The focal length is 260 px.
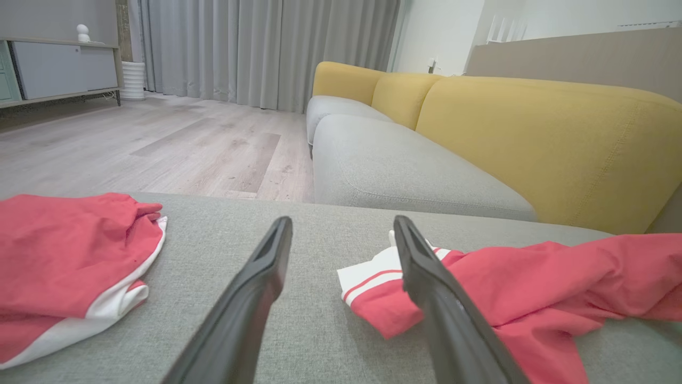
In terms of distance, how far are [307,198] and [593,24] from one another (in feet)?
5.193

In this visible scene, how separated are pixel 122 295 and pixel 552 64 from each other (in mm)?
1545

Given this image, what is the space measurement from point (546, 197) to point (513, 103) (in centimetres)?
37.2

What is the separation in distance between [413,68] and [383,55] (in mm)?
1021

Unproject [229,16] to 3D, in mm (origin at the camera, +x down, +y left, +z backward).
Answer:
(-2184, 1306, -2956)

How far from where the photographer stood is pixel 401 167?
0.712 meters

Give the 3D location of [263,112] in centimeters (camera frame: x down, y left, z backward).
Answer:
(-108.4, 92.6, -308.3)

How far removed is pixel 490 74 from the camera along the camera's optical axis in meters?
1.458

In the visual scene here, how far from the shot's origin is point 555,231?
1.540ft

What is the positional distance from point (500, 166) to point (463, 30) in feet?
4.556

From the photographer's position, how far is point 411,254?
84mm

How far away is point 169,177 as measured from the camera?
120.6 cm

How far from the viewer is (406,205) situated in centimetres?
60.2

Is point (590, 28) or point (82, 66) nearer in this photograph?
point (590, 28)

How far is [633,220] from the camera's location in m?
0.662

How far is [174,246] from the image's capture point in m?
0.262

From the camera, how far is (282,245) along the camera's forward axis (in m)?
0.092

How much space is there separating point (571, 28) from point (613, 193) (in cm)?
118.5

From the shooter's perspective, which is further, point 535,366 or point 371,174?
point 371,174

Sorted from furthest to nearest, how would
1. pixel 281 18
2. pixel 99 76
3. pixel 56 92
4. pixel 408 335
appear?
pixel 281 18, pixel 99 76, pixel 56 92, pixel 408 335

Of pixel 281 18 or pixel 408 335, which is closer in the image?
pixel 408 335

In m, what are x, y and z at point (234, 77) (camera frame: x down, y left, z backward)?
(-1.593, 1.350, -3.241)

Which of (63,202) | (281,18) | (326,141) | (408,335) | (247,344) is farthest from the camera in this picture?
(281,18)
